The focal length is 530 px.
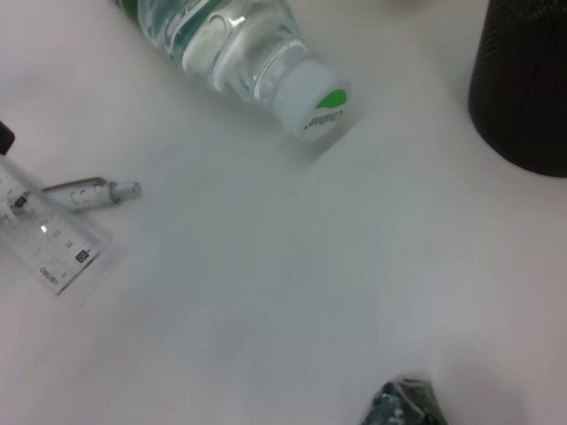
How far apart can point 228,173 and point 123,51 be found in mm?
100

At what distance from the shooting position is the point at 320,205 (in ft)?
0.803

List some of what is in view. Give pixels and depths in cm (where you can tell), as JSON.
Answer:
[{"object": "pen", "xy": [89, 189], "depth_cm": 25.9}, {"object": "clear ruler", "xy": [44, 252]}]

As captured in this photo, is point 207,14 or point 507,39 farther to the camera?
point 207,14

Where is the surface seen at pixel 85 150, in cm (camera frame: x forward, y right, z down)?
(27.8, -10.5, -3.3)

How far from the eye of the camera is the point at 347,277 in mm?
231

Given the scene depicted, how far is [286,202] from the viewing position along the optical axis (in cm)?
24.8

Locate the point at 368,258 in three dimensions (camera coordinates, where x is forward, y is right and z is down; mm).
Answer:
(232, 34, 19)

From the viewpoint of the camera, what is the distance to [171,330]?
9.28 inches

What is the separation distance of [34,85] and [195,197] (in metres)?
0.122

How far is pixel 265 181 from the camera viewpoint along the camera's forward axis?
25.4cm

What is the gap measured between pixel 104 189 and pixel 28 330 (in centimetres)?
7.3

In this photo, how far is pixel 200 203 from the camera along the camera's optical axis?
0.839 ft

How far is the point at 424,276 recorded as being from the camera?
225mm

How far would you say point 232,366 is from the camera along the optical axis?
226 millimetres

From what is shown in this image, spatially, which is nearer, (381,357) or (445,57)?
(381,357)

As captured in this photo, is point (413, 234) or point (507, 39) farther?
point (413, 234)

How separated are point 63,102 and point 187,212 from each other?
101mm
